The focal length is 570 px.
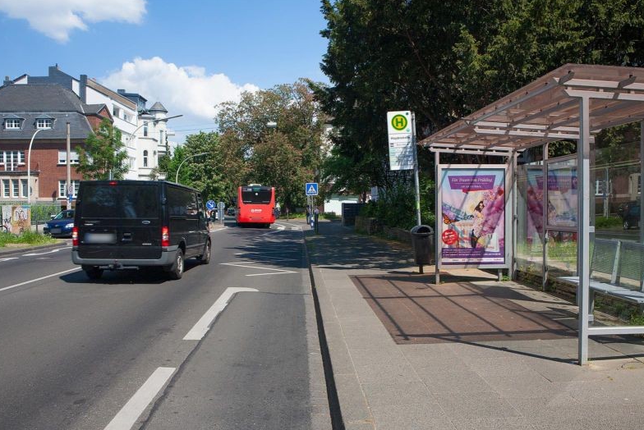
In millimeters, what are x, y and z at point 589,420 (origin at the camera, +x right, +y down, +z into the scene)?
(1991, 1532, 4225)

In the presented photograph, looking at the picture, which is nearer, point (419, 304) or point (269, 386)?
point (269, 386)

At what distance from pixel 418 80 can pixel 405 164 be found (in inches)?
181

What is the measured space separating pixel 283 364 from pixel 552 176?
6018 millimetres

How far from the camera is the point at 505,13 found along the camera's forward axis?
1324cm

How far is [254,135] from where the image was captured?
2738 inches

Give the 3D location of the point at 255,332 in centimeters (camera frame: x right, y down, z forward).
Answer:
(-93, 166, 797)

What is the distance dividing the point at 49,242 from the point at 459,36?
65.4 feet

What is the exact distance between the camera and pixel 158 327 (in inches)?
319

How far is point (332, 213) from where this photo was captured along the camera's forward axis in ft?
244

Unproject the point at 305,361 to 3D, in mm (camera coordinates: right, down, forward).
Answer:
(-194, 1689, 6524)

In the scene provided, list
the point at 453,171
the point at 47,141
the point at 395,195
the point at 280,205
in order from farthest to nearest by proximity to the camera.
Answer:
the point at 280,205
the point at 47,141
the point at 395,195
the point at 453,171

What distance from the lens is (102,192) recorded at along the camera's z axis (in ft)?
40.3

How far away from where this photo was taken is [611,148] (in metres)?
8.42

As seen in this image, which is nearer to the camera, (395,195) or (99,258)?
(99,258)

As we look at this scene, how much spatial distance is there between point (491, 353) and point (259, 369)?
250 centimetres

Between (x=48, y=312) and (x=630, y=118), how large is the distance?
9.12 meters

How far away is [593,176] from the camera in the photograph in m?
8.84

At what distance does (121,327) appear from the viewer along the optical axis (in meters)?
8.04

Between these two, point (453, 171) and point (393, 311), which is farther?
point (453, 171)

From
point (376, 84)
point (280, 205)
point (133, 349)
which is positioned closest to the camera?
point (133, 349)

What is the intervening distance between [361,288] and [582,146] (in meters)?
6.15

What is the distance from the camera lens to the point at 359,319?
8.12m
